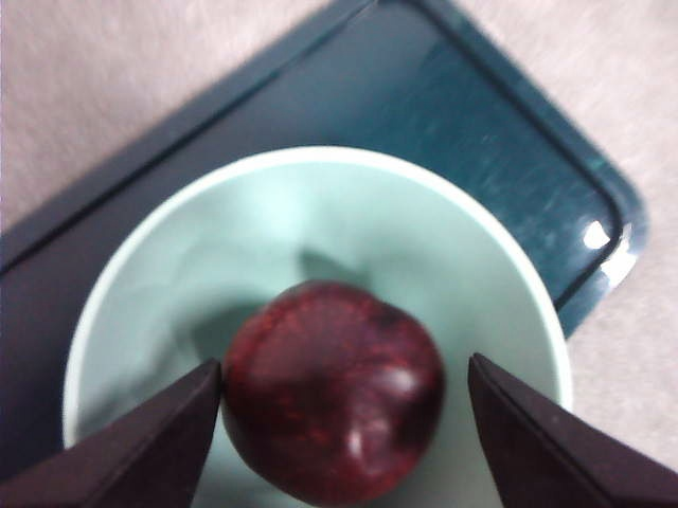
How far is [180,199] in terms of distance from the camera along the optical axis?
12.3cm

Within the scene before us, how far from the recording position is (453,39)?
0.688 feet

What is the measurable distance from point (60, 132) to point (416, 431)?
16.4 centimetres

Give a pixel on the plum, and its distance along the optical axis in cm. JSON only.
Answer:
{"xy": [334, 392], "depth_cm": 9.7}

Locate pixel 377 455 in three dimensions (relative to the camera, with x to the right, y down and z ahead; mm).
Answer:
(6, 40, 96)

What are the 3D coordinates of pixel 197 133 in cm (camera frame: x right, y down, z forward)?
(-5.7, -4.6, 18.3)

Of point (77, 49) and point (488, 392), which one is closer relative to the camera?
point (488, 392)

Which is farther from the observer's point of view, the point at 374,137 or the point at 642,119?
the point at 642,119

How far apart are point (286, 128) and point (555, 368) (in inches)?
5.04

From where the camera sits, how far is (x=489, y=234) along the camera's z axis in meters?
0.132

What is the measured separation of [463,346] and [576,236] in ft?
0.267

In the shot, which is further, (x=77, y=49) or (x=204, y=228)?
(x=77, y=49)

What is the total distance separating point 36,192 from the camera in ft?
0.562

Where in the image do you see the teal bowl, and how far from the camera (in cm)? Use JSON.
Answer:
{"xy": [148, 274], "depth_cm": 12.9}

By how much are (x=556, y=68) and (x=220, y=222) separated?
0.169m

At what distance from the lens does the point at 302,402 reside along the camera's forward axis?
0.098 meters

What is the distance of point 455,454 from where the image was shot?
0.140m

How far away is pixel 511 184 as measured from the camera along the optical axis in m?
0.198

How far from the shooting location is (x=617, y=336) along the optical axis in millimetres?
195
